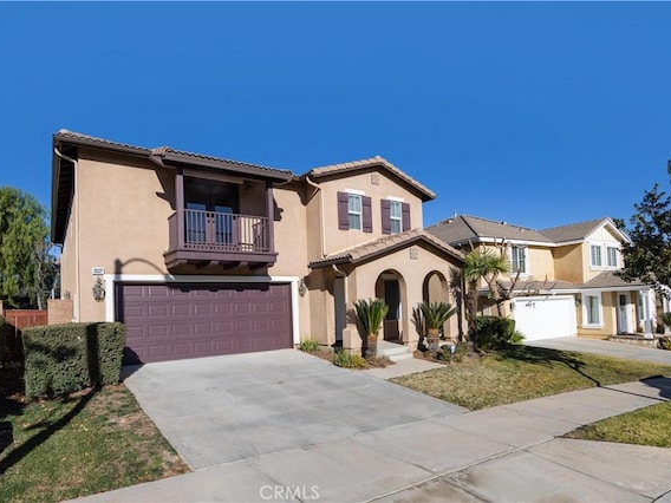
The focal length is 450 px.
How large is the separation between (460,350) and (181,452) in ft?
35.0

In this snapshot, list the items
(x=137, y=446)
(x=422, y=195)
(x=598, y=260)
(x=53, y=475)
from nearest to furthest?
(x=53, y=475)
(x=137, y=446)
(x=422, y=195)
(x=598, y=260)

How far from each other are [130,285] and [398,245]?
847 cm

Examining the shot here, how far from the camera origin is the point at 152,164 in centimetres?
1326

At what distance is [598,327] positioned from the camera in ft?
80.1

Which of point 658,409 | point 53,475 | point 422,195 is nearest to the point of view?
point 53,475

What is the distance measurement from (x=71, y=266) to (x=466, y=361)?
509 inches

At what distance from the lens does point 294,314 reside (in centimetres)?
1566

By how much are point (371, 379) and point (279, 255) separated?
5809mm

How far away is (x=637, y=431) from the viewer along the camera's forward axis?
7984 millimetres

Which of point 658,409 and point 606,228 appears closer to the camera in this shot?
point 658,409

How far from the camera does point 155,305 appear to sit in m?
12.9

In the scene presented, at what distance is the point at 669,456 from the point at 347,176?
1242 cm

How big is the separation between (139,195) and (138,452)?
8446 millimetres

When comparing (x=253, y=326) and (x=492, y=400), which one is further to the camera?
(x=253, y=326)

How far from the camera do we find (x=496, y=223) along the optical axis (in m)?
26.7

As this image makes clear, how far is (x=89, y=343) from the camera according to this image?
9.54 m

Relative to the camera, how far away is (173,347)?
1302cm

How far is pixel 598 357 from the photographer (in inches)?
666

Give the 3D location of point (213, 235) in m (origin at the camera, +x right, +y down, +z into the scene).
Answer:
(-3.73, -0.49, 13.58)

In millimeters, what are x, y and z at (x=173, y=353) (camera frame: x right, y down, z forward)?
(-4754, 2989, 13007)

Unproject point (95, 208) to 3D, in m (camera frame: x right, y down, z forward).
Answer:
(-6.56, -1.18, 12.09)

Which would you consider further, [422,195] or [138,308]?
[422,195]
